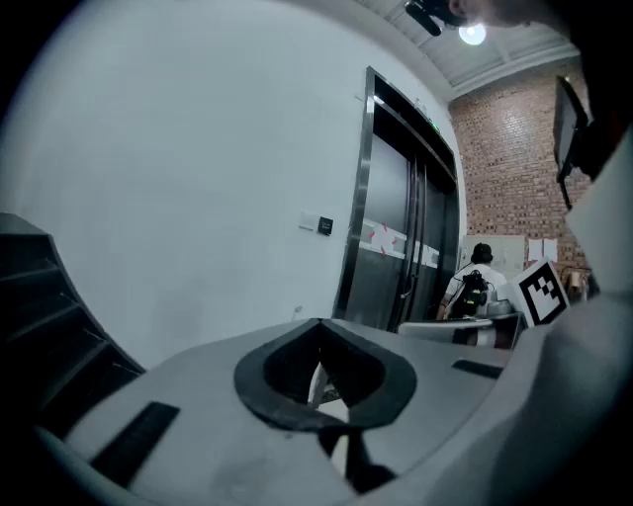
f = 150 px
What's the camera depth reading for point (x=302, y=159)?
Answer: Approximately 71.3 cm.
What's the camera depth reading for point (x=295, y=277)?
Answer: Approximately 76.6 cm.
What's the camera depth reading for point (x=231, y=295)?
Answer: Approximately 62.5 cm.
